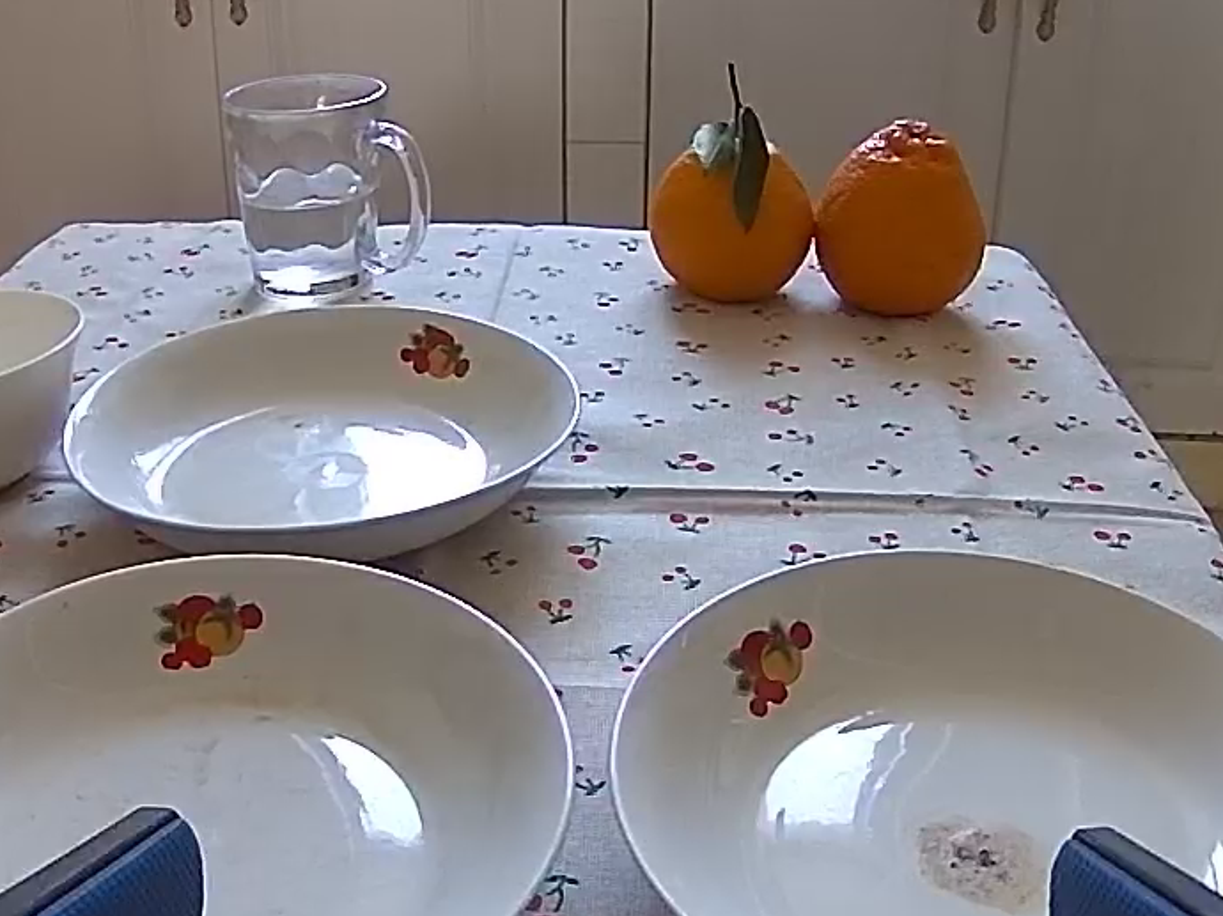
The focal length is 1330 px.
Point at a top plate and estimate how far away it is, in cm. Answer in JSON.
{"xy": [316, 433], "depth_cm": 49.6}
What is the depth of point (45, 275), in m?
0.65
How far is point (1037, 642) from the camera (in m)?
0.36
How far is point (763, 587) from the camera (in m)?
0.35
